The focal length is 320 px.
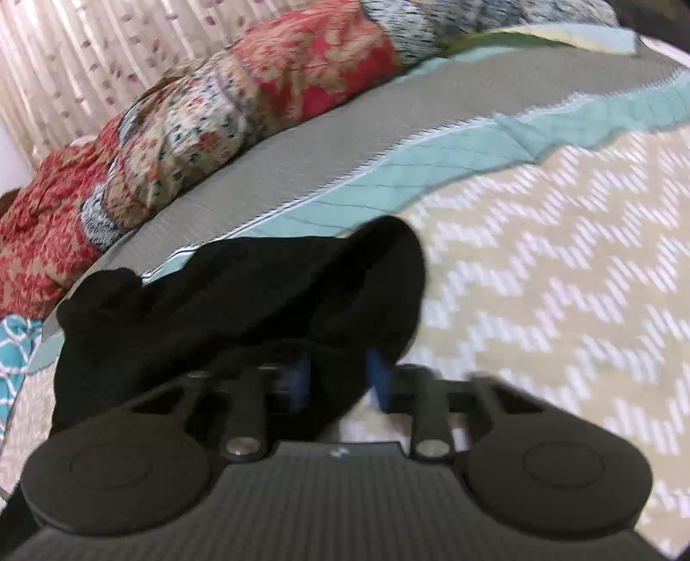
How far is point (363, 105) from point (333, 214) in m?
0.240

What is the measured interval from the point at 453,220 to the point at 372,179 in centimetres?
9.8

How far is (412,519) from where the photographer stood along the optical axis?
0.038m

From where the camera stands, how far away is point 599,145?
0.167 metres

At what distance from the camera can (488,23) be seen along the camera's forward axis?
0.371 metres

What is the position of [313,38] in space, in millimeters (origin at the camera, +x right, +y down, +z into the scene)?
(-37, -359, 387)

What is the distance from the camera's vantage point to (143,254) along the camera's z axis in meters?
0.410

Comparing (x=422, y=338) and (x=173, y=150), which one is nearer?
(x=422, y=338)

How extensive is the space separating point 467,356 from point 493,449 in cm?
8.2

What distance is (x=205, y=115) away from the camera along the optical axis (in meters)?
0.422

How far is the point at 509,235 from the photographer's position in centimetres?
15.5

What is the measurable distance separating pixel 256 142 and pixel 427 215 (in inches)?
14.99

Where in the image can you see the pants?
[258, 302]

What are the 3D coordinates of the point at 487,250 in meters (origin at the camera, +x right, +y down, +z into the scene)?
(0.078, -0.014, 0.157)

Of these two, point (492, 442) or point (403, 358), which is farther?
point (403, 358)

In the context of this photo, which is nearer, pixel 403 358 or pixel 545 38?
pixel 403 358

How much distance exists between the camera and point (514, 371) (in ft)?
0.368

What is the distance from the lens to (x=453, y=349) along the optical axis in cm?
13.6
